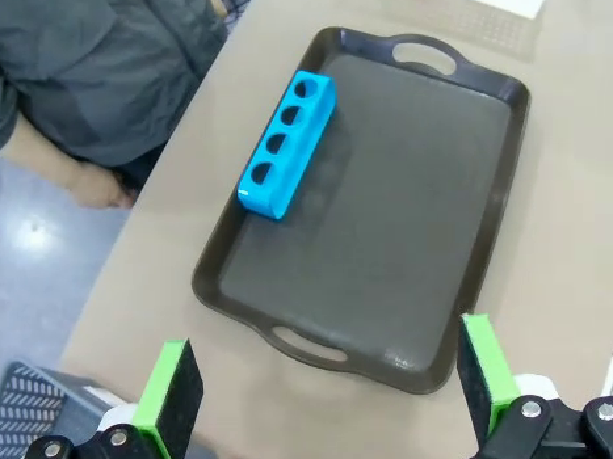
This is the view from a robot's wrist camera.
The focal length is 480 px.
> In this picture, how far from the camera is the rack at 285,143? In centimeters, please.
Approx. 50.5cm.
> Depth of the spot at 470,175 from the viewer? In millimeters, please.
Approx. 527mm.
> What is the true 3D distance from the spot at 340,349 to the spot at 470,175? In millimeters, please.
Approx. 245mm.
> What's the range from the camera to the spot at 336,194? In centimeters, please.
Approx. 53.8cm.
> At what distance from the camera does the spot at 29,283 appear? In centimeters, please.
Approx. 156.6cm.
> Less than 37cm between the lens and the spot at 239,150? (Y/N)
N.
